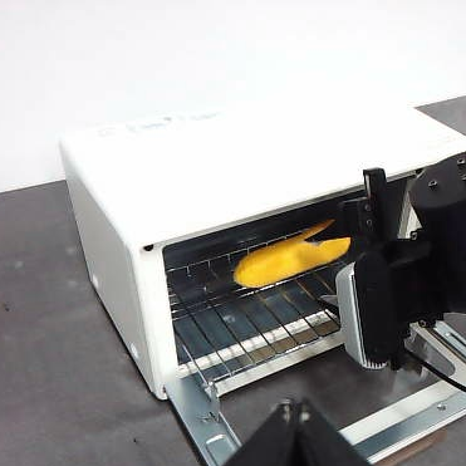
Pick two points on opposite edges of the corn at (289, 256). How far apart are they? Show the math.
True size ≈ 3.3 cm
Edge pixels: (283, 240), (297, 274)
Size in the image = √((297 − 283)² + (274 − 240)²) = 37 px
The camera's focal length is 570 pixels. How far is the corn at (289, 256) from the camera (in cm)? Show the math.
Depth = focal length × true size / size in the image = 570 × 3.3 / 37 = 50.8 cm
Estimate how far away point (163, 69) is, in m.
0.840
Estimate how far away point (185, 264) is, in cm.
60.9
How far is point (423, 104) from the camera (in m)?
1.126
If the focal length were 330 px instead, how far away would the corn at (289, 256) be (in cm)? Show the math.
Depth = focal length × true size / size in the image = 330 × 3.3 / 37 = 29.4 cm
